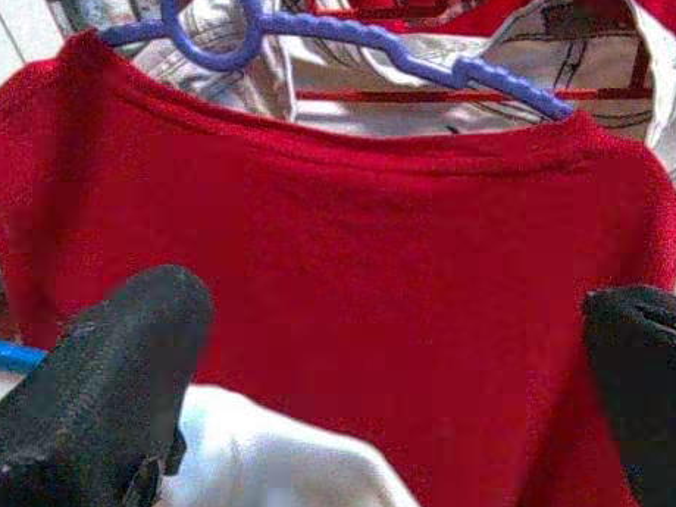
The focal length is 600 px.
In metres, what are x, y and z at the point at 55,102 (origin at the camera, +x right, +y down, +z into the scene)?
(-0.133, -0.071, 0.280)

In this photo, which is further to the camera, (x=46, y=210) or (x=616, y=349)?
(x=46, y=210)

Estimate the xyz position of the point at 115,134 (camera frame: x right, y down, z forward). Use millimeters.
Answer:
(-104, -56, 280)

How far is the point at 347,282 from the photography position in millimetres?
267

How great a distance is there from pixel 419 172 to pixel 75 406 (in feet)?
0.65

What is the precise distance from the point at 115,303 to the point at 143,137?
0.21 m

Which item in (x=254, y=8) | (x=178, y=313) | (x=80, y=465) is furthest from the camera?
(x=254, y=8)

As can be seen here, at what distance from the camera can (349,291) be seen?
10.56 inches

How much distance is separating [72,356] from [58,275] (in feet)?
0.89

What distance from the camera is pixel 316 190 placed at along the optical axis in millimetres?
254

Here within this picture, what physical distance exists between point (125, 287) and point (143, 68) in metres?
0.22

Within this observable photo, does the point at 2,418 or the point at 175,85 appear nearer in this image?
the point at 2,418

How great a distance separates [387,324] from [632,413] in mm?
186

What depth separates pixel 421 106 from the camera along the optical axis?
29.4 cm

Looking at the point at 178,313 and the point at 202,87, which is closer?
the point at 178,313

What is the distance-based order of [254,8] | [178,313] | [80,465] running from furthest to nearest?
[254,8] > [178,313] > [80,465]

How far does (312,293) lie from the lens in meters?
0.27

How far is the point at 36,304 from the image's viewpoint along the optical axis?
32.6cm

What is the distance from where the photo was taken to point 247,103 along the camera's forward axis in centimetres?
29.8

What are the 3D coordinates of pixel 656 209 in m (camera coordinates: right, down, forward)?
(0.124, -0.017, 0.230)

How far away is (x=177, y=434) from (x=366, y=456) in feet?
0.24

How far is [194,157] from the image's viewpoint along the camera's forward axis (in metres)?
0.27

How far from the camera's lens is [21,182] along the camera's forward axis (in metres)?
0.29
